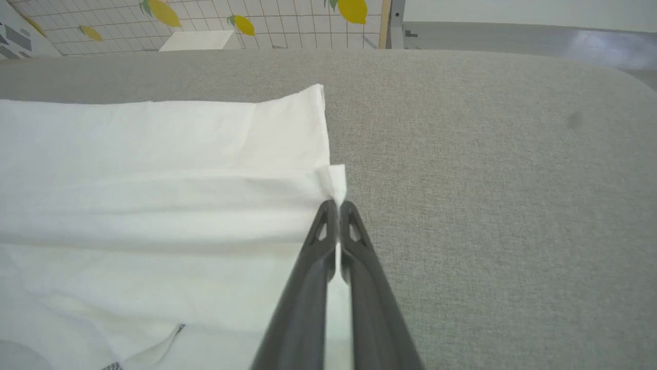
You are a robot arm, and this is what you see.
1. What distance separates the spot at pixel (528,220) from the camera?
About 6.6 inches.
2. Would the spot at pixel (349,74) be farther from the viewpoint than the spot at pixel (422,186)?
Yes.
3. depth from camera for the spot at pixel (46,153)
About 8.4 inches.
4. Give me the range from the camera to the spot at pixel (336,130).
About 8.5 inches.
